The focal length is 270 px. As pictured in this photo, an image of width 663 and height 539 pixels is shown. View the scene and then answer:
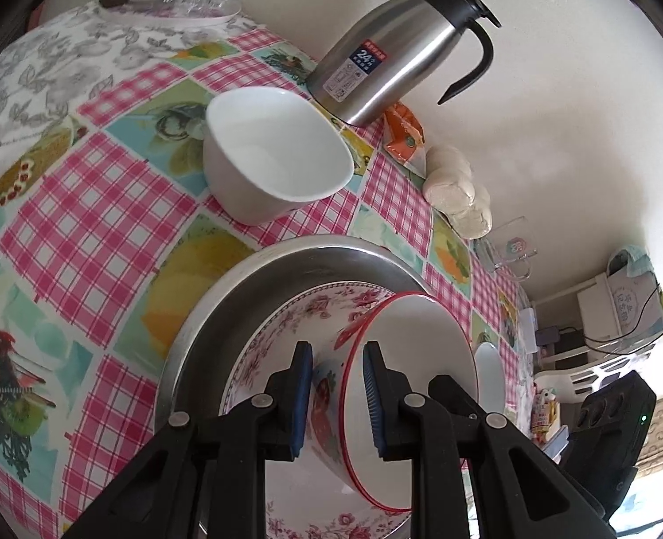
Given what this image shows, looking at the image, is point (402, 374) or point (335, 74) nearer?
point (402, 374)

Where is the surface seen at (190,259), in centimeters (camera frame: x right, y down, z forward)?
(-9.6, -0.7, 16.7)

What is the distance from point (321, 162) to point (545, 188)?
55.6 centimetres

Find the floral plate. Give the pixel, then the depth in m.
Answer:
[289, 330], 0.145 m

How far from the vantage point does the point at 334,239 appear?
16.3 centimetres

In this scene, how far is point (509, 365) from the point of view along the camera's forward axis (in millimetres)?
428

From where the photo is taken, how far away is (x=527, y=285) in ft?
2.251

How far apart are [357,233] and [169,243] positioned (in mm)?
180

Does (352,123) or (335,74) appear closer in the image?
(335,74)

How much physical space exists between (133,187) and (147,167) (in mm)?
22

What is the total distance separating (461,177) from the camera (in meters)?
0.359

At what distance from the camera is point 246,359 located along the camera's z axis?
114mm

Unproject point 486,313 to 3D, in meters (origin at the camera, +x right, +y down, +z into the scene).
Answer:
(0.270, 0.075, 0.414)

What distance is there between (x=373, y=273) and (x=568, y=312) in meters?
0.936

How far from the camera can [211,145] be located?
5.66 inches

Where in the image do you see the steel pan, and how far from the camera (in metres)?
[231,303], 0.115 metres

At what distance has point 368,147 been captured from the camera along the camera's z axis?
359mm

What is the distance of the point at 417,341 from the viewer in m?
0.163

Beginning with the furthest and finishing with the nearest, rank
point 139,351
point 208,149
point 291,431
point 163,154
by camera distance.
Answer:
point 163,154 > point 208,149 > point 139,351 > point 291,431
